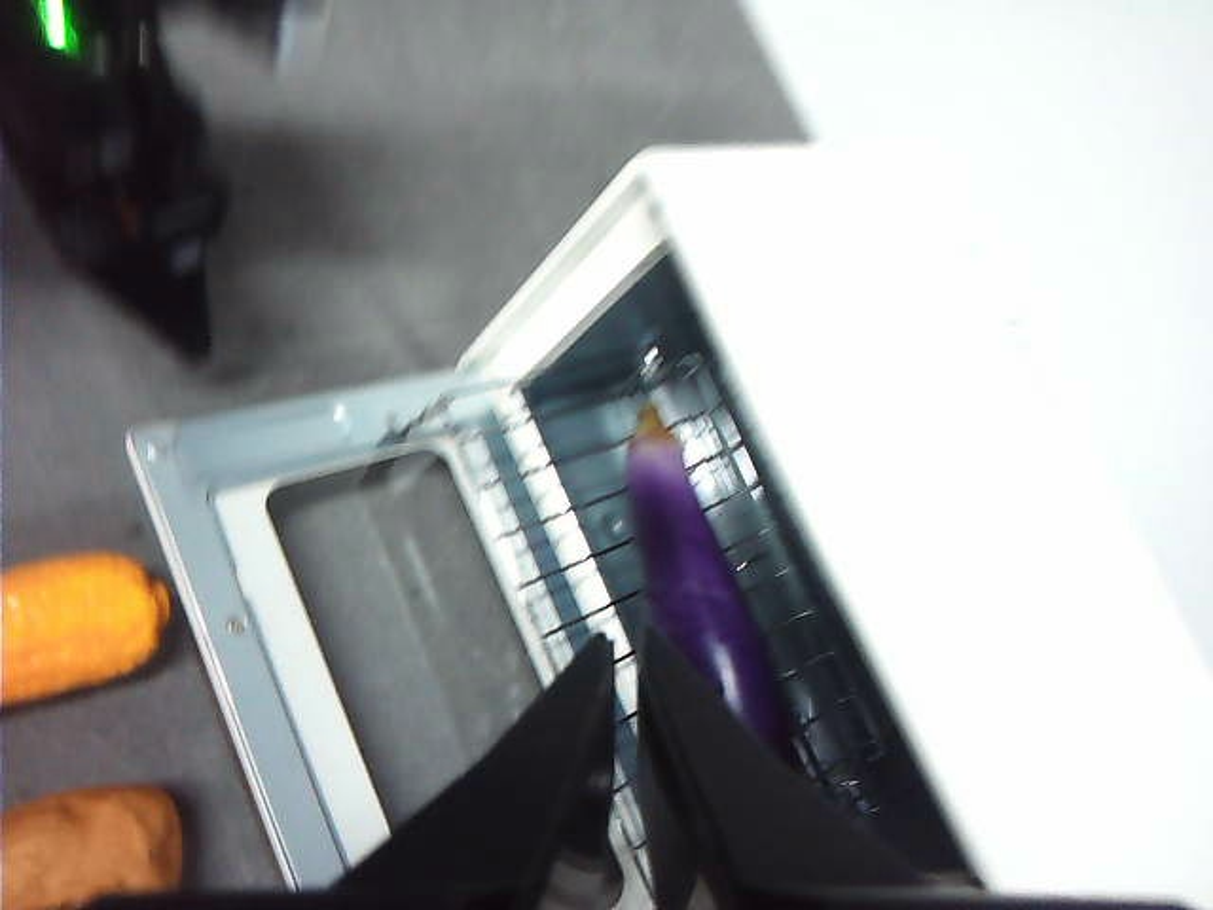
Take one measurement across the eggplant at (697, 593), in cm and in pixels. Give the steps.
Real span ≈ 4.0 cm
Endpoints: (653, 614), (736, 577)
Apparent span = √((736 - 653)² + (614 - 577)²) = 91 px
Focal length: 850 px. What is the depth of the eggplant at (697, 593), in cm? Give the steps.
Depth = focal length · real span / apparent span = 850 · 4.0 / 91 = 37.4 cm
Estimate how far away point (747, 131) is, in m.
0.735
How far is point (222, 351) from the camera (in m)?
0.412
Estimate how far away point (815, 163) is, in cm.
37.0
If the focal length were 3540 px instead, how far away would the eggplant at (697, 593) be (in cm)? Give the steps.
Depth = focal length · real span / apparent span = 3540 · 4.0 / 91 = 155.6 cm
